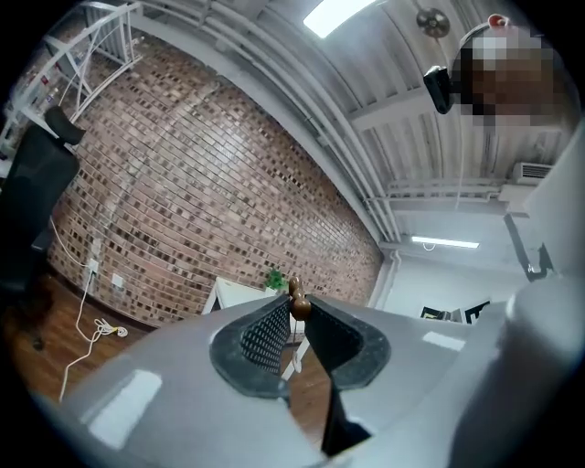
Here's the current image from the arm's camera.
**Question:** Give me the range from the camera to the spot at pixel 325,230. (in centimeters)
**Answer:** ~180.6cm

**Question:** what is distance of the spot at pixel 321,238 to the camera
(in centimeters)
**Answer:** ~176.4cm

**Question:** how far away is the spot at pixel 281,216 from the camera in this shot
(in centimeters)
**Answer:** ~137.4cm

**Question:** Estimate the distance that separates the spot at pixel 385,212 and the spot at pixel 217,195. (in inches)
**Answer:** ~99.3in

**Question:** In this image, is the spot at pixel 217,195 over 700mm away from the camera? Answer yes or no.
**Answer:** Yes

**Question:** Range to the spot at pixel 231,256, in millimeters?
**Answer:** ~1107mm

